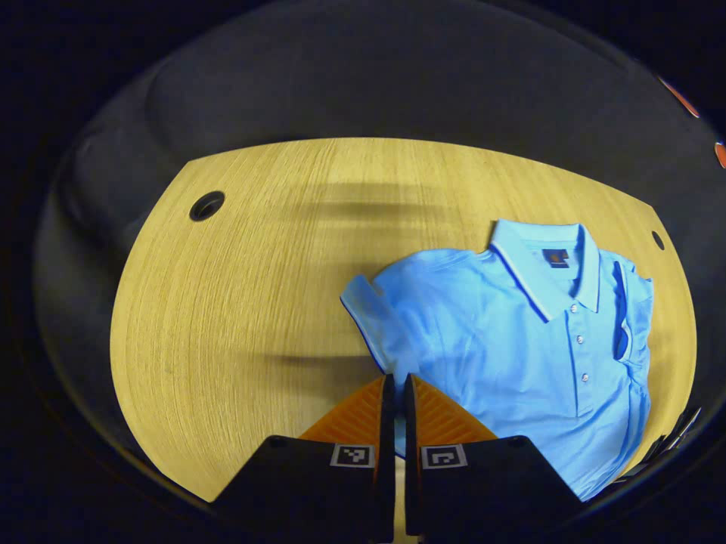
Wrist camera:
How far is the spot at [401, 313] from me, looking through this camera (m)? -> About 0.185 meters from the camera.
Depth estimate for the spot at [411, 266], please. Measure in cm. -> I'd estimate 20.2 centimeters.
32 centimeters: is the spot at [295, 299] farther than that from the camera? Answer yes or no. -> No
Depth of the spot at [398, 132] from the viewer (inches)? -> It's roughly 11.4 inches from the lens.
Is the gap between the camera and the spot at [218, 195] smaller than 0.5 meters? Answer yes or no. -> Yes
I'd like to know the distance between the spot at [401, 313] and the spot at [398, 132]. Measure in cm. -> ~28.4 centimeters
